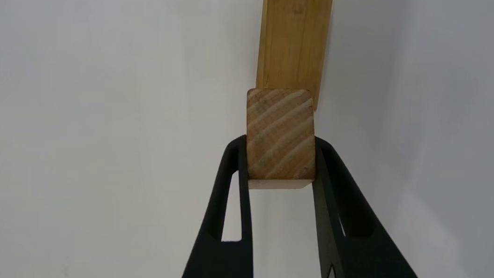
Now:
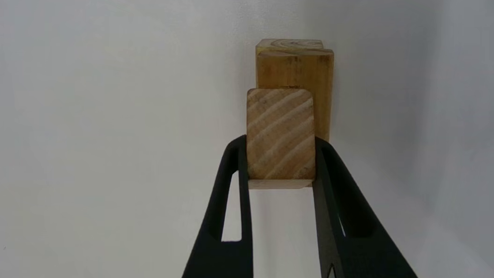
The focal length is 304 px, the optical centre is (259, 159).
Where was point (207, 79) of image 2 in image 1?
[214, 18]
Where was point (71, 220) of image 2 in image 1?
[62, 158]
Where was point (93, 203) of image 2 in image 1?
[88, 140]
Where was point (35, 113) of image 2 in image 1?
[41, 40]
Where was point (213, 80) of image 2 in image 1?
[219, 19]
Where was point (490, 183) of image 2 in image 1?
[452, 134]
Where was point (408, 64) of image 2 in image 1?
[391, 18]
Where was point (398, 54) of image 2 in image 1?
[384, 8]
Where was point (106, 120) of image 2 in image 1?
[112, 52]
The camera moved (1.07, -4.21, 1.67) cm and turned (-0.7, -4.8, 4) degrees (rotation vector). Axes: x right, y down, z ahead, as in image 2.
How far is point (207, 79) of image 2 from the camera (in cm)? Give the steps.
Match in image 1: (214, 18)
Lens distortion: small
Without the rotation = (214, 18) rotated by (0.7, 4.8, -4) degrees = (230, 18)
Parallax in y = 18 − 79 = -61 px
Pixels from centre = 18 − 159 = -141 px
Depth = (focal length × move down − pixels from centre × move ahead) ÷ parallax = (304 × (-4.21) − (-141) × 1.67) ÷ (-61) = (-1279.84 − (-235.47)) ÷ (-61) = -1044.37 ÷ (-61) = 17.1 cm
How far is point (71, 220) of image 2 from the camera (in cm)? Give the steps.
Match in image 1: (62, 158)
Lens distortion: small
Without the rotation = (62, 158) rotated by (0.7, 4.8, -4) degrees = (97, 167)
Parallax in y = 167 − 220 = -53 px
Pixels from centre = 167 − 159 = 8 px
Depth = (focal length × move down − pixels from centre × move ahead) ÷ parallax = (304 × (-4.21) − 8 × 1.67) ÷ (-53) = (-1279.84 − 13.36) ÷ (-53) = -1293.2 ÷ (-53) = 24.4 cm
